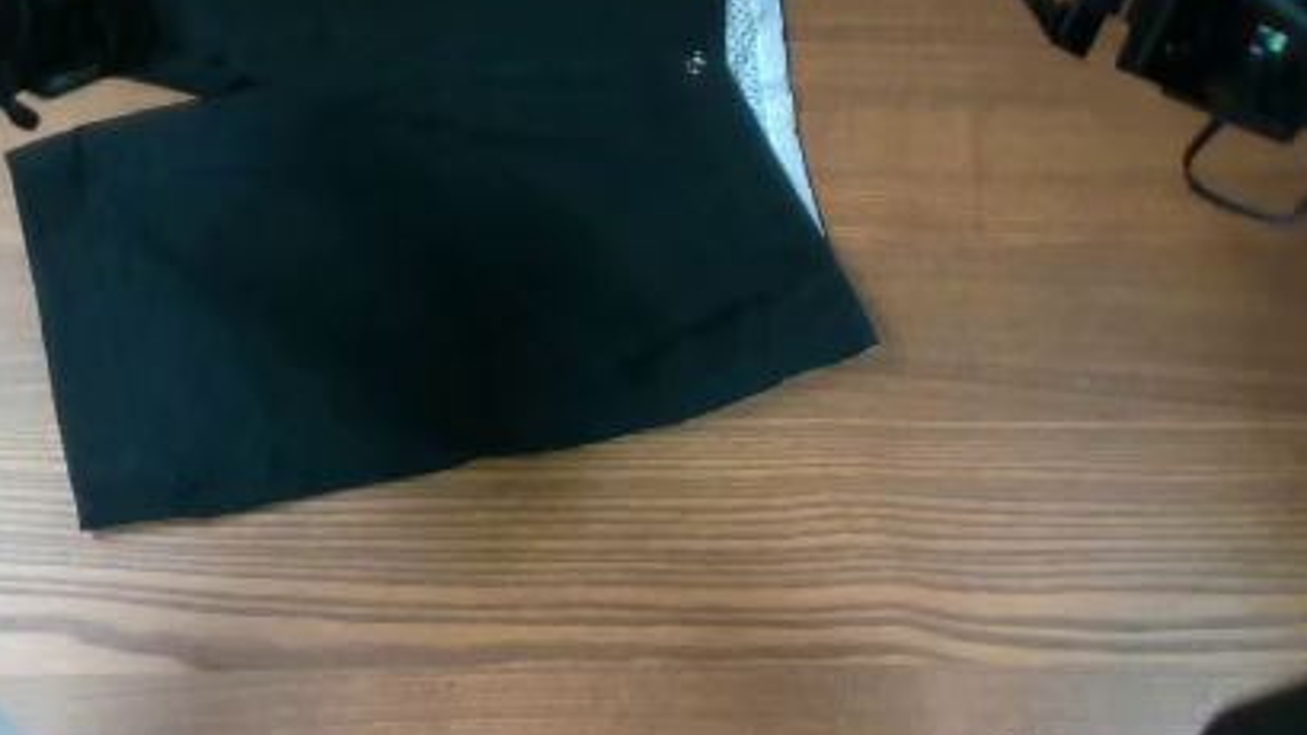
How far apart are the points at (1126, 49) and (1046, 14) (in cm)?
4.0
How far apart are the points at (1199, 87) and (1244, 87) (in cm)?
2.8
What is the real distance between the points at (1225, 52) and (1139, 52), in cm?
3.4
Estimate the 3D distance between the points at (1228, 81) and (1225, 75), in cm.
0.3
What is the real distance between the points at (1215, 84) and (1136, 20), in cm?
12.9
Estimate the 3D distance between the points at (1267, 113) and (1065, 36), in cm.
8.8
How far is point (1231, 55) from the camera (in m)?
0.620
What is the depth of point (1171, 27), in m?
0.629
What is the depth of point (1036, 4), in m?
0.671
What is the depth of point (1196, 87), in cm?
65.0
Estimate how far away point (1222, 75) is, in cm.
62.8
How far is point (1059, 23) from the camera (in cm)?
64.6
